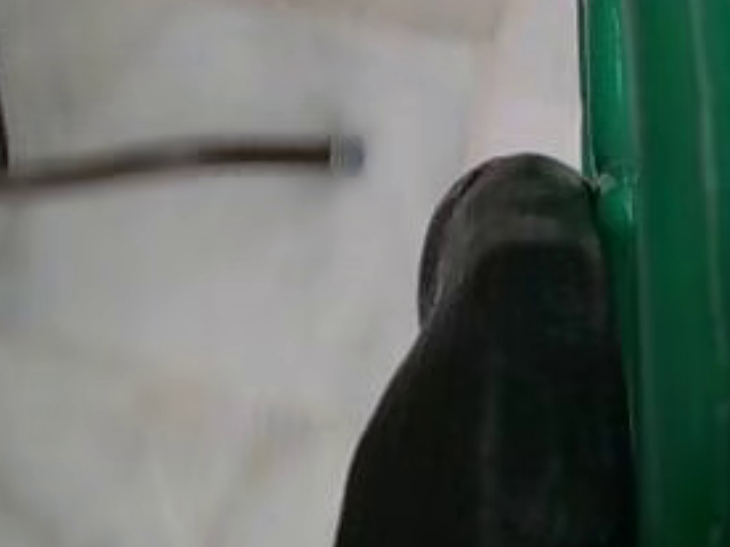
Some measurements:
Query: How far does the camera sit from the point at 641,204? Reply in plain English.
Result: The distance from the camera to the point at 641,204 is 5.9 cm.
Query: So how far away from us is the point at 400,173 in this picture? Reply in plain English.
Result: From the lens, the point at 400,173 is about 76.9 cm away.
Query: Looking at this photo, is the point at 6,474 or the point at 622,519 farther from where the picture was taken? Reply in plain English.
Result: From the camera's viewpoint, the farther of the point at 6,474 and the point at 622,519 is the point at 6,474.
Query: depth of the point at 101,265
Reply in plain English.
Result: From the look of it, the point at 101,265 is 84.3 cm from the camera.
